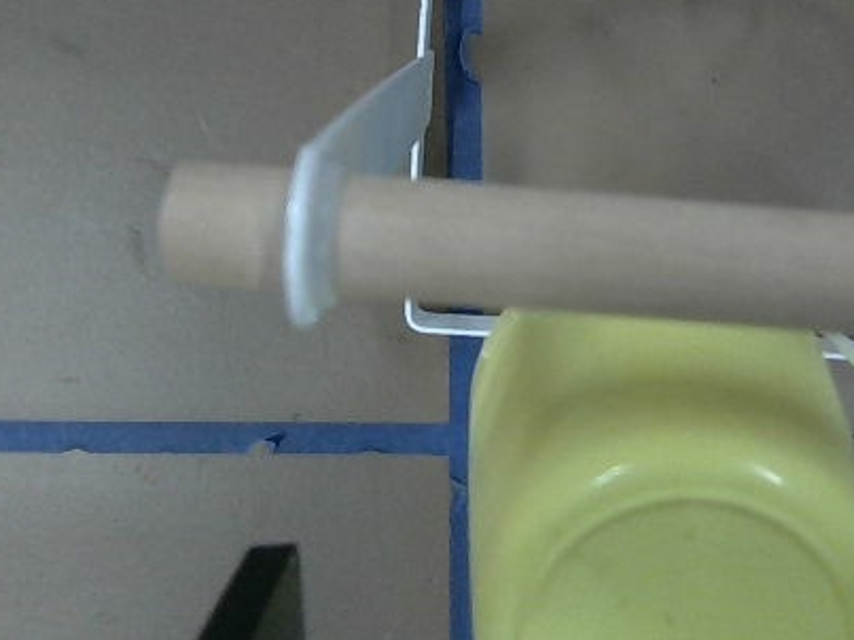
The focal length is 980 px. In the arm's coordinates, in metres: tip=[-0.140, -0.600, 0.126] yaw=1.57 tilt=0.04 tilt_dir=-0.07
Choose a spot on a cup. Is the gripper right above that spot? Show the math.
Cup: at (687, 543)
Going straight down, the gripper lands at: (595, 567)
Offset right in the picture ≈ 0.010 m
Offset up in the picture ≈ 0.020 m
Picture right, in the arm's axes = (cos(yaw), sin(yaw)) = (cos(1.57), sin(1.57)) = (0.001, 1.000)
Picture up, in the arm's axes = (-sin(yaw), cos(yaw)) = (-1.000, 0.001)
Move = offset right * picture right + offset up * picture up = 0.010 * (0.001, 1.000) + 0.020 * (-1.000, 0.001) = (-0.020, 0.010) m
Goal = tip + move = (-0.140, -0.600) + (-0.020, 0.010) = (-0.160, -0.590) m
Distance to move = sqrt((-0.020)^2 + 0.010^2) = 0.022 m
Lined up (within 0.02 m)? 0.022 >= 0.02, so no
